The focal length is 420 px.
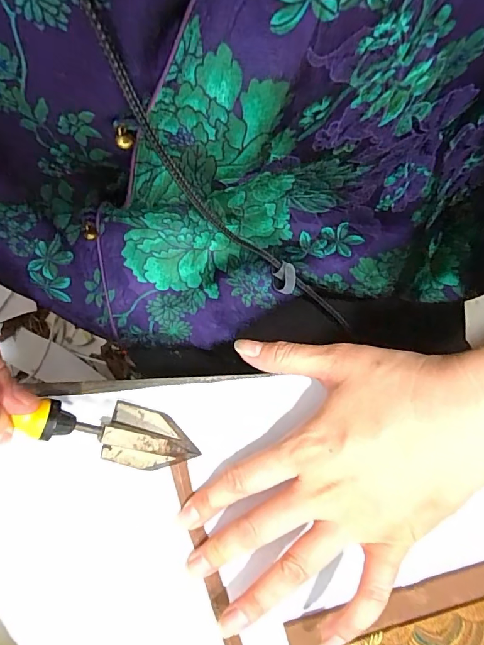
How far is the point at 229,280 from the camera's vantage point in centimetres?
33.9

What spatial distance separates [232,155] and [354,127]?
6.4cm

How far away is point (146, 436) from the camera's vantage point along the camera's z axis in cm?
23.5

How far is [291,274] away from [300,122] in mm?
157

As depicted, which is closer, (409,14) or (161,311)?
(409,14)

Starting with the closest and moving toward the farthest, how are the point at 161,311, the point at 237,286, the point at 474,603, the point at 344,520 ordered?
the point at 344,520 → the point at 474,603 → the point at 161,311 → the point at 237,286

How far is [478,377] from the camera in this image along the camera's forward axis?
0.614 ft

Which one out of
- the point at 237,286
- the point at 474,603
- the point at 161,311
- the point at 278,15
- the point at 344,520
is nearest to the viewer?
the point at 278,15

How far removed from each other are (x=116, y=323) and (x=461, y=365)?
218 millimetres

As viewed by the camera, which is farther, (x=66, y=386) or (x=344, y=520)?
(x=66, y=386)

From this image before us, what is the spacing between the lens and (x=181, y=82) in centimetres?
19.2

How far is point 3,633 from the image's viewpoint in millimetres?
230

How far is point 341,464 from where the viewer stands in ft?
0.681

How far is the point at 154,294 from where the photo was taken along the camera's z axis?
0.307 metres

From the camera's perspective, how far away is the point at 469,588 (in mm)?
245

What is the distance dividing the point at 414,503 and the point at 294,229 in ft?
0.681

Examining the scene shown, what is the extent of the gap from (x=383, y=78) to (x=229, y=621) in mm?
277

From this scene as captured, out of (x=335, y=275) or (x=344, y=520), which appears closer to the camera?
(x=344, y=520)

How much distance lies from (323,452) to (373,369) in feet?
0.161

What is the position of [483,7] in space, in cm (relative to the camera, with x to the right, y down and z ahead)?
(9.9, -12.9, 17.9)

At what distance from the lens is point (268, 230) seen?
0.329 metres

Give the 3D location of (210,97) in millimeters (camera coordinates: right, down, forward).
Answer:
(-15, -104, 197)

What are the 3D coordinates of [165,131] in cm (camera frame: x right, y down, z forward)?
(-3.9, -9.5, 21.2)
